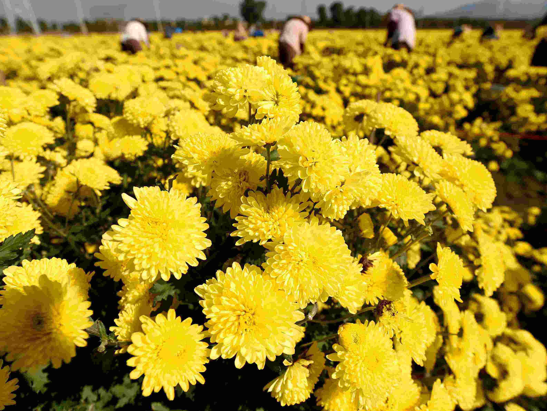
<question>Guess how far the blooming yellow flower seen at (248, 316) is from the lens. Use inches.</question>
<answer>7.5 inches</answer>
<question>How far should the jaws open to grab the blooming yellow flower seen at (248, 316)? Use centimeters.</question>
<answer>5.4 centimeters</answer>
